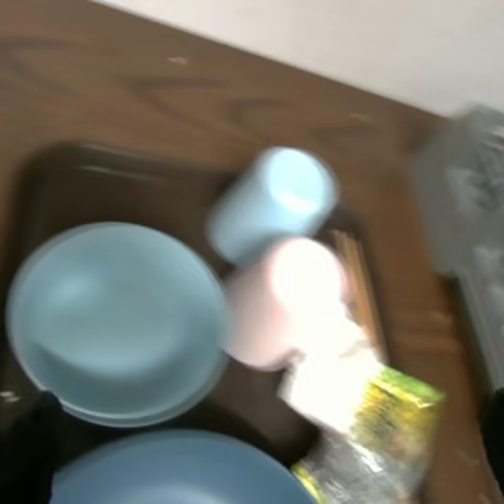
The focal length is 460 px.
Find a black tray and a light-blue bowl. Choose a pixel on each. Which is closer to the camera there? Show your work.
Black tray: pixel (90, 184), depth: about 34.2 cm
Light-blue bowl: pixel (118, 322), depth: about 29.6 cm
Comparison: 29.6 < 34.2
Answer: light-blue bowl
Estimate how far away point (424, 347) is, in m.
0.42
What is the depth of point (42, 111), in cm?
35.4
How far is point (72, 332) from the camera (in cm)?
28.1
